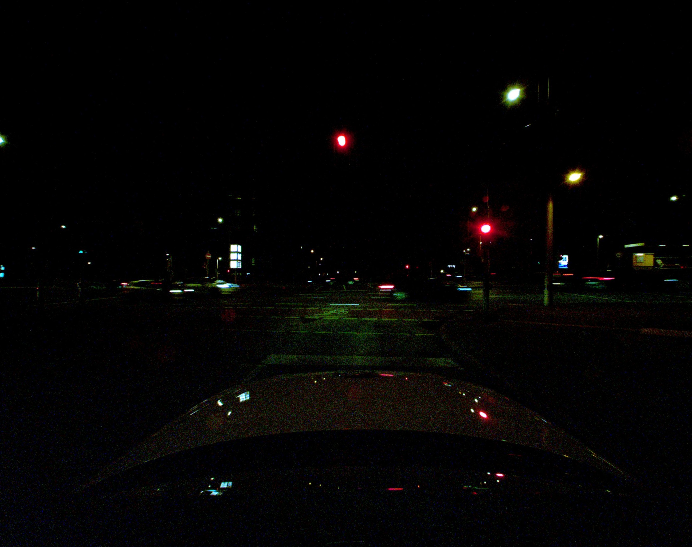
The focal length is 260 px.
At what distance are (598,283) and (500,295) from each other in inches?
256

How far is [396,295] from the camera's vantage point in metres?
14.7

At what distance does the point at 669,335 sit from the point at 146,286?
73.3 feet

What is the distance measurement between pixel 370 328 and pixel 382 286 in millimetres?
7364

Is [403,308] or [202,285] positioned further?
[202,285]

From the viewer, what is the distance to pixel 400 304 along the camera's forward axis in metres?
13.4

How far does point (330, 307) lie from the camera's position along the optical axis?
487 inches

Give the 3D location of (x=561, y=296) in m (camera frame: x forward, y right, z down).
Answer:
(15.44, 12.55, 1.44)

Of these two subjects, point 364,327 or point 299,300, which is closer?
point 364,327

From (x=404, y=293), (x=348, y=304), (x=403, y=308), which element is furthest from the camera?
(x=404, y=293)

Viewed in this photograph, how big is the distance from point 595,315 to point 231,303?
1553cm

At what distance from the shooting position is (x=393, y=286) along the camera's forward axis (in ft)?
47.9

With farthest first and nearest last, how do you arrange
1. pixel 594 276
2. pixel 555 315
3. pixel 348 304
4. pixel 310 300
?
pixel 594 276
pixel 310 300
pixel 348 304
pixel 555 315

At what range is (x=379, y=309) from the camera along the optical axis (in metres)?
11.6

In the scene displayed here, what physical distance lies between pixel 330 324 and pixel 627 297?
16967 mm

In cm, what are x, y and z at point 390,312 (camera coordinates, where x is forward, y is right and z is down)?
(1051, 160, 163)

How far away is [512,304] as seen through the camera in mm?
12988

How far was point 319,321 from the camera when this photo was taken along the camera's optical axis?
28.2ft

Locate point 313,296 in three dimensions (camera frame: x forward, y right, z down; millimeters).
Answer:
(17896, -2601, 1700)

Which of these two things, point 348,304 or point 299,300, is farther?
point 299,300

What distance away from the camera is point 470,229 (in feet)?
165

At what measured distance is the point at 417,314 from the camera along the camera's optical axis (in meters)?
9.98

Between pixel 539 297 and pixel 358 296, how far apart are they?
35.5 ft
